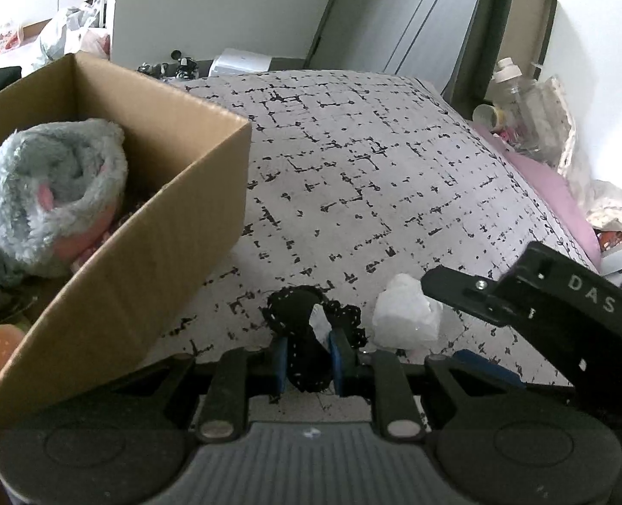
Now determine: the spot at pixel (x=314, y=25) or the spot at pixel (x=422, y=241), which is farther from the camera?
spot at pixel (x=314, y=25)
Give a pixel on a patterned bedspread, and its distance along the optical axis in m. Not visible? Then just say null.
(x=378, y=175), 0.28 meters
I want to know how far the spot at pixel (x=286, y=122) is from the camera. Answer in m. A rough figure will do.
0.28
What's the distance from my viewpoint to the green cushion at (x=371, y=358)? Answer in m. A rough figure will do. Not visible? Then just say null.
null
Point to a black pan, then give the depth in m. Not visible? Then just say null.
null
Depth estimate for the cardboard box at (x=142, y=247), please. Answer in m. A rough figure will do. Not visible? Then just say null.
0.09
